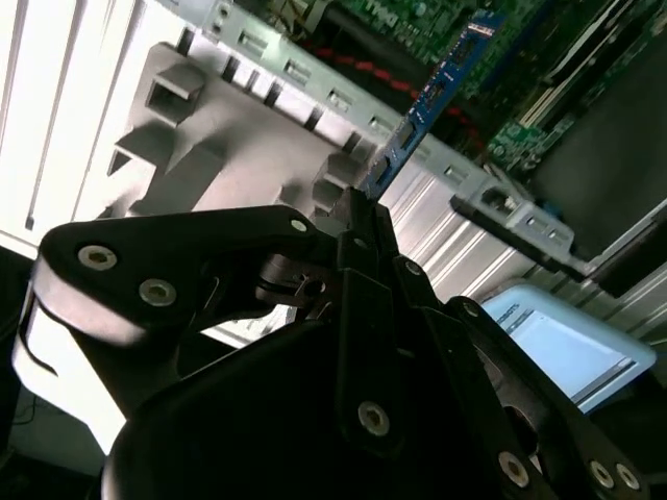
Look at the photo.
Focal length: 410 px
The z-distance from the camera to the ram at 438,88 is 6.0 inches.
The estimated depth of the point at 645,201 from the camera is 9.0 inches.
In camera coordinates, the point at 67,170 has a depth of 15.5 inches.
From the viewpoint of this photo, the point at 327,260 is 4.7 inches away.
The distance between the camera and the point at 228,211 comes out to 4.1 inches.
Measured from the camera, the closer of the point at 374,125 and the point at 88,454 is the point at 374,125.
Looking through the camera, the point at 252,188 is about 15.3 inches away.
